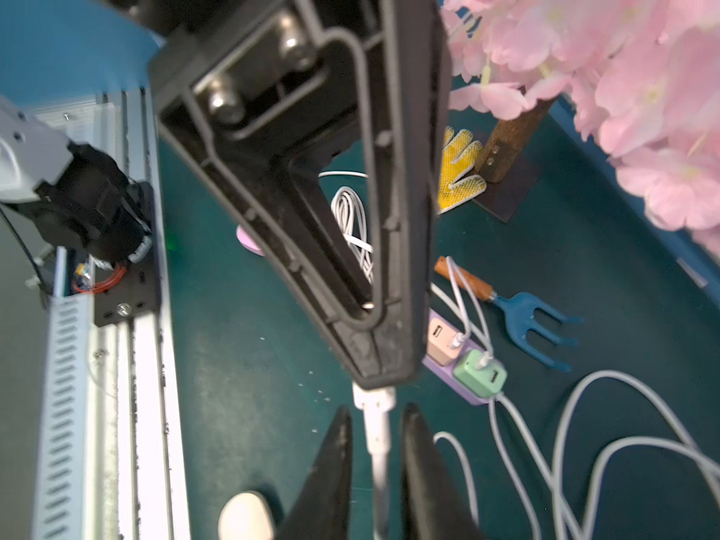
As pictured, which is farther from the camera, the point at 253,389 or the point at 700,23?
the point at 253,389

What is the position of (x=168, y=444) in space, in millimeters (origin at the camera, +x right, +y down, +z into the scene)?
(-207, 175, 347)

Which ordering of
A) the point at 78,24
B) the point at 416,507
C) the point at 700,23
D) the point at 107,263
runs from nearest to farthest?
the point at 416,507, the point at 700,23, the point at 107,263, the point at 78,24

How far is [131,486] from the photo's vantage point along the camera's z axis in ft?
1.08

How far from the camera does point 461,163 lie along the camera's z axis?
50.6 centimetres

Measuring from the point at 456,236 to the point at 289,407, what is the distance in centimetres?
31.9

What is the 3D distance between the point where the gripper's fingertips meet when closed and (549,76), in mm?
168

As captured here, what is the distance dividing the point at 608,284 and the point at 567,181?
0.603ft

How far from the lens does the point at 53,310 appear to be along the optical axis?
0.40m

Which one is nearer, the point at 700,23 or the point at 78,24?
the point at 700,23

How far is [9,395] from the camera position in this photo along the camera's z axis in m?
0.36

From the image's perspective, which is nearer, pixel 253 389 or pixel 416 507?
pixel 416 507

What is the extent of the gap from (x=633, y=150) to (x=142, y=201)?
545 millimetres

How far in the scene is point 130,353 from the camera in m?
0.38

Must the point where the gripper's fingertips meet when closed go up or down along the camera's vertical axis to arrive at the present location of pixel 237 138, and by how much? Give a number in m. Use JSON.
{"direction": "up", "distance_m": 0.073}

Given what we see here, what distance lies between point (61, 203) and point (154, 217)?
16.7 cm

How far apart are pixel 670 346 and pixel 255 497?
544 millimetres

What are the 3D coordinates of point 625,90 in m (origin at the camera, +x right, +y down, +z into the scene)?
(0.113, -0.071, 0.120)

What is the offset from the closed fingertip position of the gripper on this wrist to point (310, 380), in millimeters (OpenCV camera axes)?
(-63, 77, 278)

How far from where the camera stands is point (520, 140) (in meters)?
0.42

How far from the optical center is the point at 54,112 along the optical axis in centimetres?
54.6

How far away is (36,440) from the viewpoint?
344mm

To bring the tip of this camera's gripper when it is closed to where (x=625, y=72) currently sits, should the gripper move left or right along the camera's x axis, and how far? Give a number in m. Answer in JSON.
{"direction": "right", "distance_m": 0.108}

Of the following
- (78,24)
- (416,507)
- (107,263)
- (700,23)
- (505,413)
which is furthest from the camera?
(78,24)

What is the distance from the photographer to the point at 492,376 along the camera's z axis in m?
0.31

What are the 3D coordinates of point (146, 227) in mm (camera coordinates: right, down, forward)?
(-288, -54, 418)

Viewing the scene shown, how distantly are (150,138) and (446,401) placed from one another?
60.9 cm
